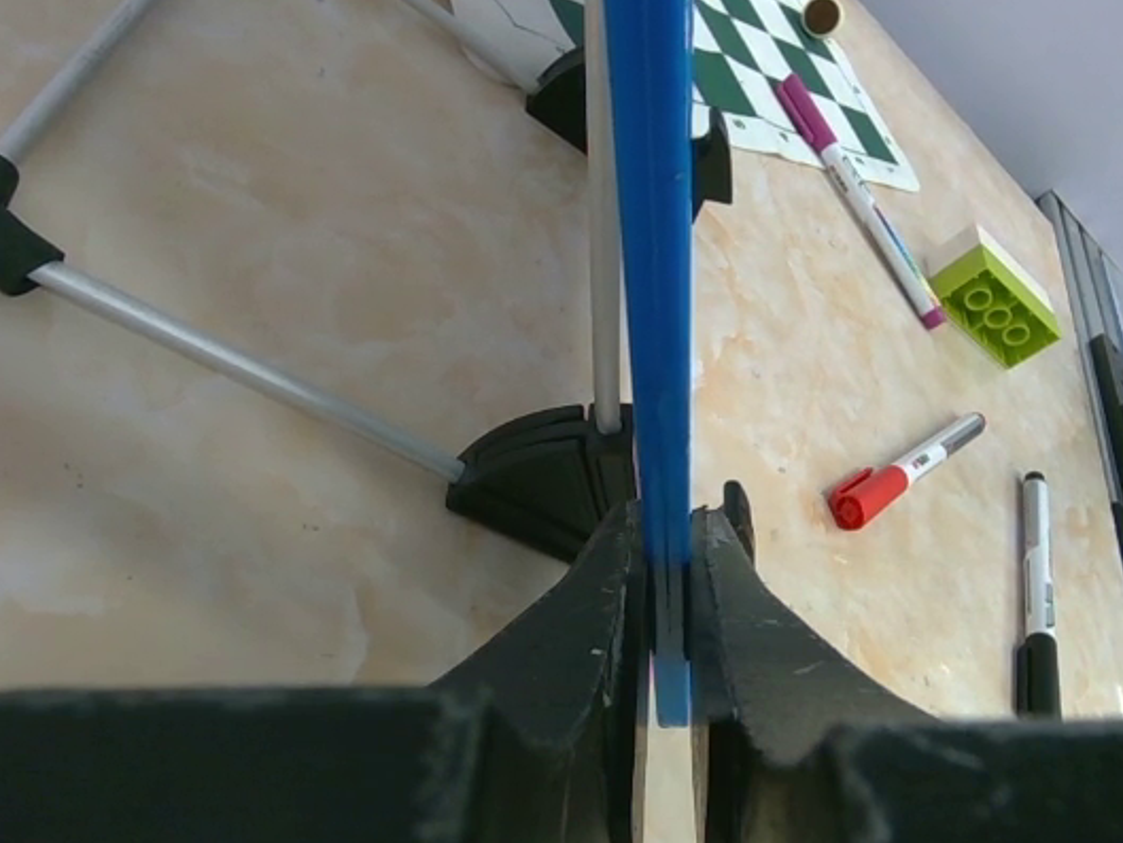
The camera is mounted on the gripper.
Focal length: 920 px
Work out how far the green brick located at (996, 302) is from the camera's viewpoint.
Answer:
455 mm
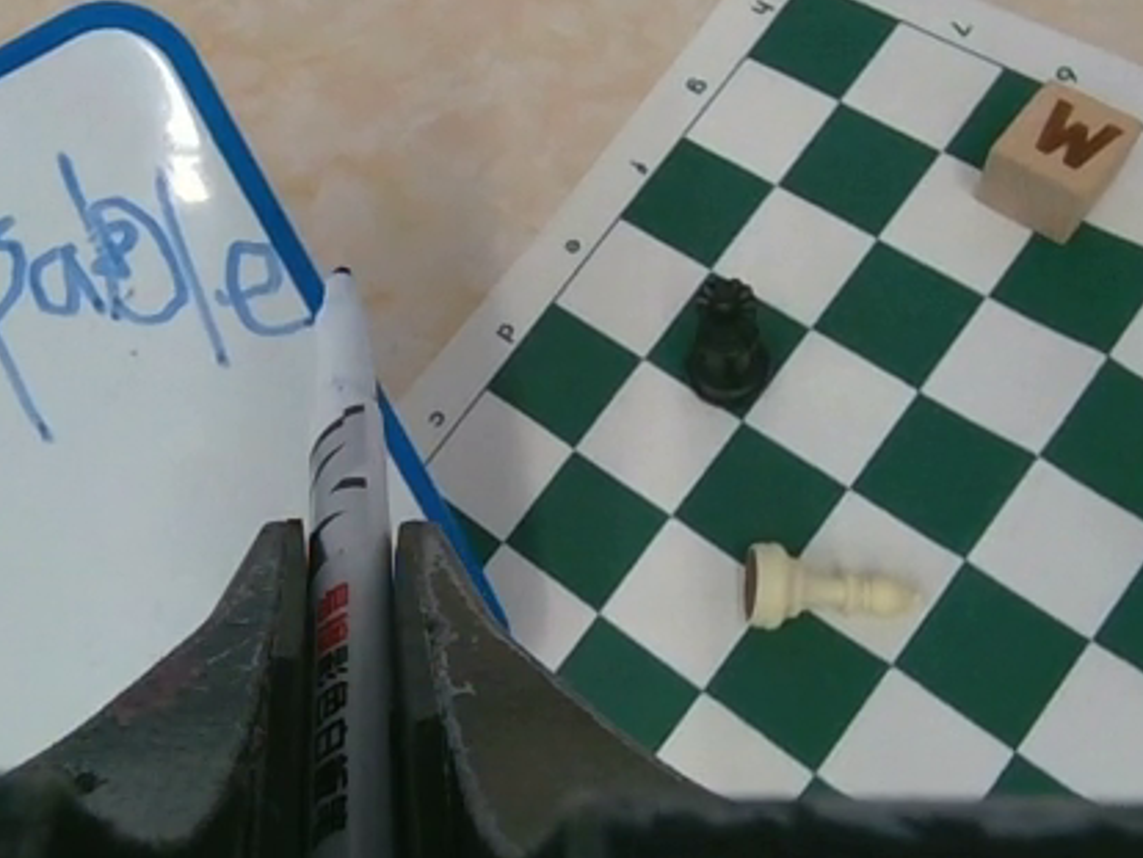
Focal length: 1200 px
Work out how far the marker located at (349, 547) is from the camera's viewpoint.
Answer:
130 mm
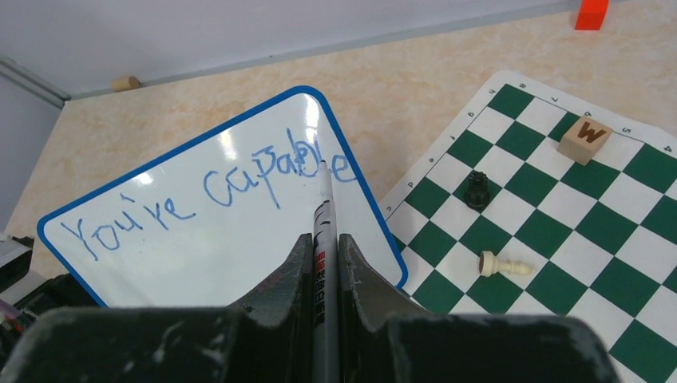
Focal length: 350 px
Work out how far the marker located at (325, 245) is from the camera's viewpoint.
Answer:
126 mm
